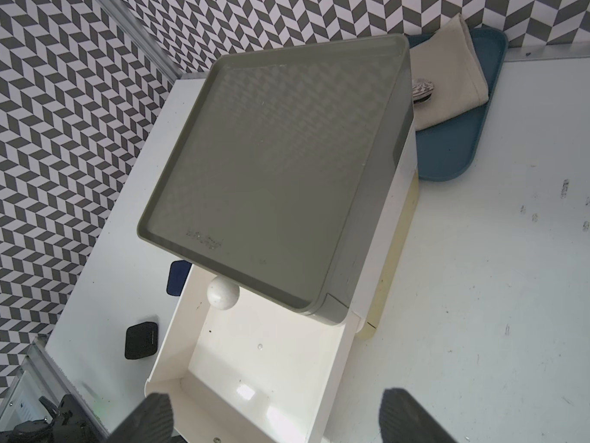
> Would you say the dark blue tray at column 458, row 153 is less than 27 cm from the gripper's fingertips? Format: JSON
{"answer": false}
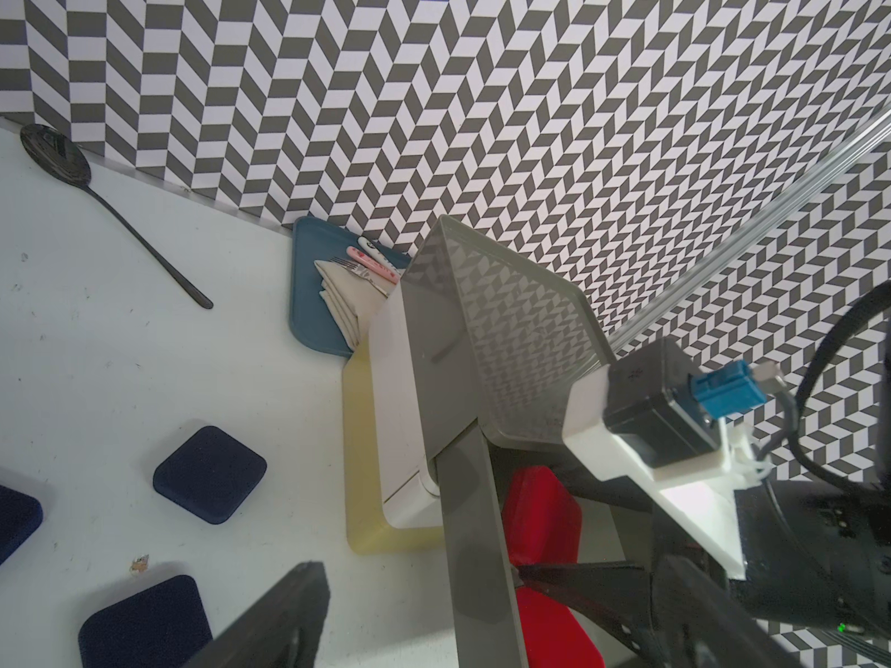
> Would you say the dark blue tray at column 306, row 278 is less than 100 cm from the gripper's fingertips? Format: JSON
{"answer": true}
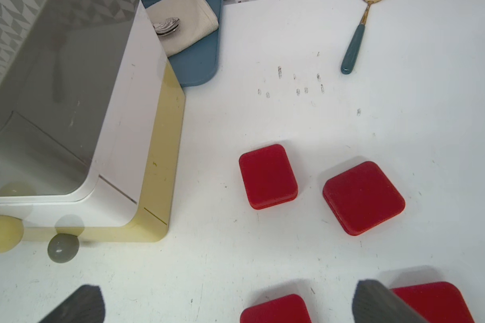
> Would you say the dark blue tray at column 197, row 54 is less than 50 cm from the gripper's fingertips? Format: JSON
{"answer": true}
